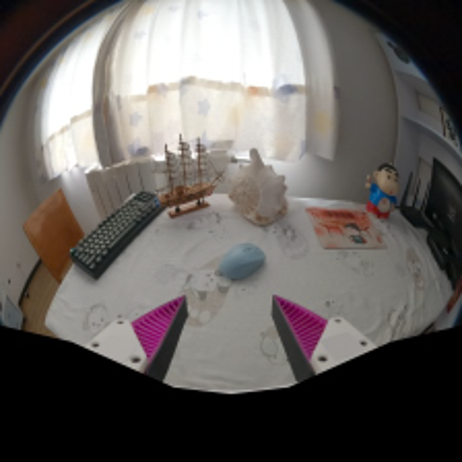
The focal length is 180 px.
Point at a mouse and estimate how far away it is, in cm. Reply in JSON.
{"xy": [242, 260], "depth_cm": 34.2}
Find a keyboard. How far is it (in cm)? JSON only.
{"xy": [97, 250], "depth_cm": 33.8}
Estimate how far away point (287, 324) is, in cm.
10.3
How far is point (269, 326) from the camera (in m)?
0.264
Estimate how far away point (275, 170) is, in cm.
79.0
